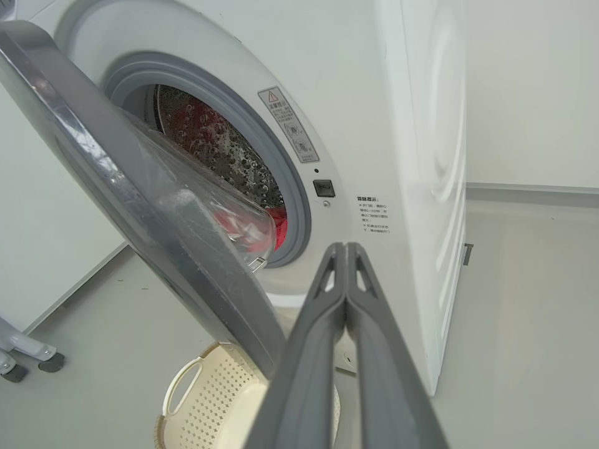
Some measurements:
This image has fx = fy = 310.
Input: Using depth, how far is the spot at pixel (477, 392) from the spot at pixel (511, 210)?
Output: 58.7 cm
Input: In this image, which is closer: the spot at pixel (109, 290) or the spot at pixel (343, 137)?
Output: the spot at pixel (343, 137)
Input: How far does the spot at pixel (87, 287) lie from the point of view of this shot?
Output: 123.7 cm
